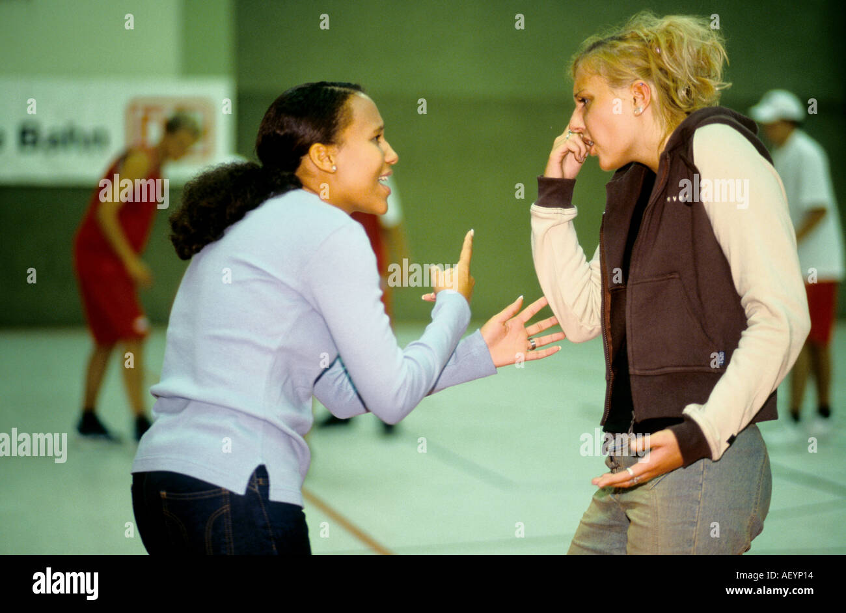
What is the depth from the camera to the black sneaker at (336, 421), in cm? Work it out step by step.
Edges: (318, 422), (351, 420)
Actual span across the view ~ 21.2 cm
Span in pixels = sqrt((351 - 318)**2 + (422 - 420)**2) = 33 px
Focal length ~ 820 px
Depth = focal length * actual span / span in pixels = 820 * 21.2 / 33 = 526.8 cm
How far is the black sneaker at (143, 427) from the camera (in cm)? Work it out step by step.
Edges: (139, 414), (139, 440)
Actual span across the view ~ 14.3 cm
Span in pixels = 440 - 414 = 26 px
Depth = focal length * actual span / span in pixels = 820 * 14.3 / 26 = 451.0 cm
